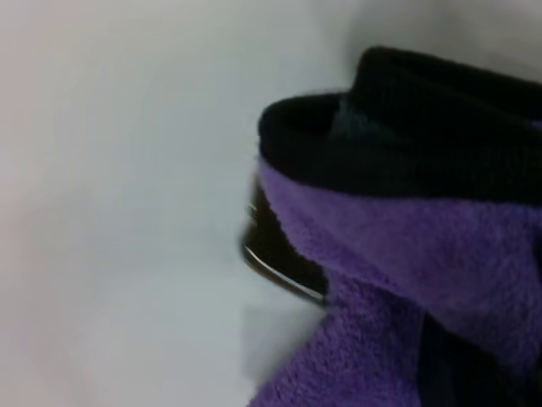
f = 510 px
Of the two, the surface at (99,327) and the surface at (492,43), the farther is the surface at (99,327).
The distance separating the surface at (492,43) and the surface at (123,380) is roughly 13.5cm.
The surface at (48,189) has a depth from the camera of 15.1cm.
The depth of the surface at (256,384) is 14.5cm.
